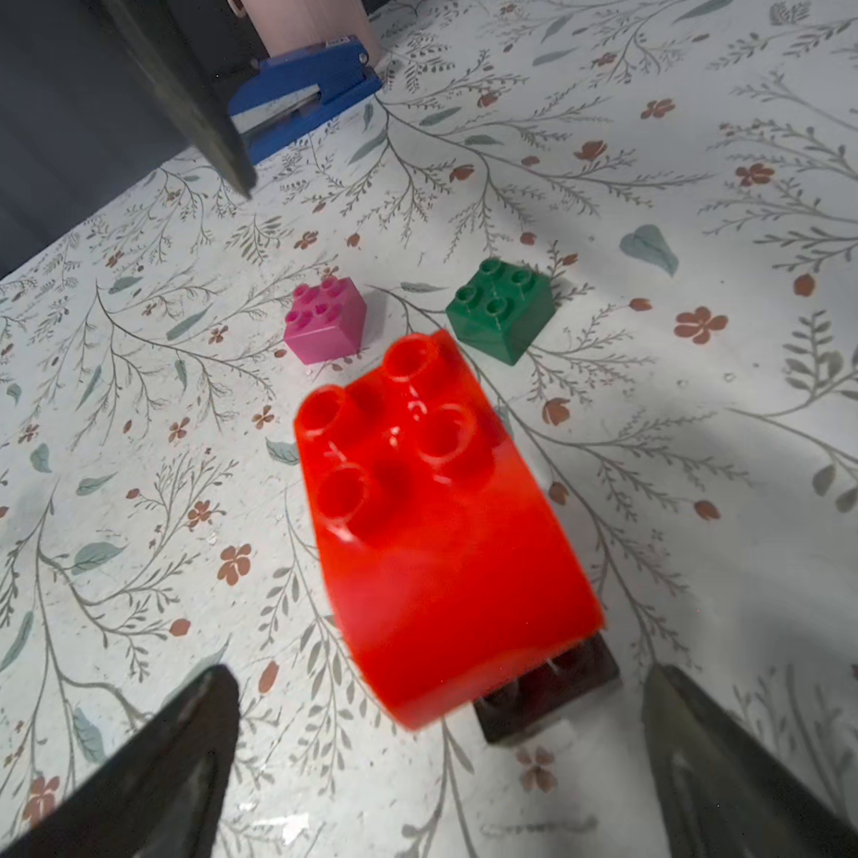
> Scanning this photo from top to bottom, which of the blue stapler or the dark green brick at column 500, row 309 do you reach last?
The dark green brick.
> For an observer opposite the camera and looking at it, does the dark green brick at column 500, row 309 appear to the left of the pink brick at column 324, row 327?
Yes.
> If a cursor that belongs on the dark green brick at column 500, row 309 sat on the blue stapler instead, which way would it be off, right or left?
Left.
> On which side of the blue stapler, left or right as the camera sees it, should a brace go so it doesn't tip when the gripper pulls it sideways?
Right.
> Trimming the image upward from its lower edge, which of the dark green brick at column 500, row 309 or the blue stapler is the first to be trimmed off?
The dark green brick.
